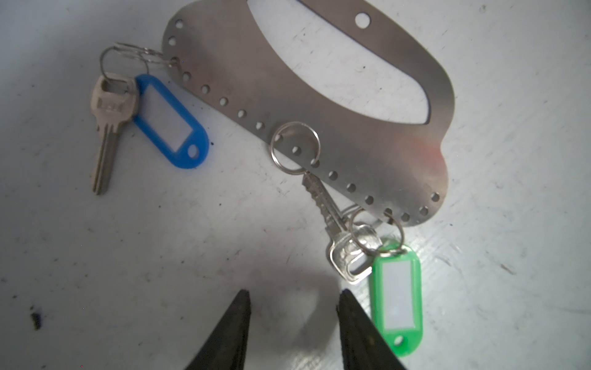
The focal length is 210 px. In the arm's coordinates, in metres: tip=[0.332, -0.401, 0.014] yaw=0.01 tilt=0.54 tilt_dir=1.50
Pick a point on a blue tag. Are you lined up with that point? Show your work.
Blue tag: at (185, 152)
Where the gripper would land: (294, 295)
Error right in the picture ≈ -0.051 m
Error up in the picture ≈ 0.064 m
Picture right, in the arm's axes = (cos(yaw), sin(yaw)) = (cos(0.01), sin(0.01)) = (1.000, 0.010)
Picture up, in the arm's axes = (-sin(yaw), cos(yaw)) = (-0.010, 1.000)
Move = error right · picture right + error up · picture up = -0.051 · (1.000, 0.010) + 0.064 · (-0.010, 1.000) = (-0.052, 0.063) m
New position = tip + move = (0.332, -0.401) + (-0.052, 0.063) = (0.280, -0.338) m
Length of the move = √((-0.052)² + 0.063²) = 0.082 m
Lined up (within 0.02 m)? 0.082 ≥ 0.02, so no
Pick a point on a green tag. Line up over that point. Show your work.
Green tag: at (395, 283)
Where the gripper would land: (294, 295)
Error right in the picture ≈ 0.047 m
Error up in the picture ≈ 0.006 m
Picture right, in the arm's axes = (cos(yaw), sin(yaw)) = (cos(0.01), sin(0.01)) = (1.000, 0.010)
Picture up, in the arm's axes = (-sin(yaw), cos(yaw)) = (-0.010, 1.000)
Move = error right · picture right + error up · picture up = 0.047 · (1.000, 0.010) + 0.006 · (-0.010, 1.000) = (0.047, 0.006) m
New position = tip + move = (0.332, -0.401) + (0.047, 0.006) = (0.379, -0.395) m
Length of the move = √(0.047² + 0.006²) = 0.047 m
Lined up to begin with (within 0.02 m)? 0.047 ≥ 0.02, so no
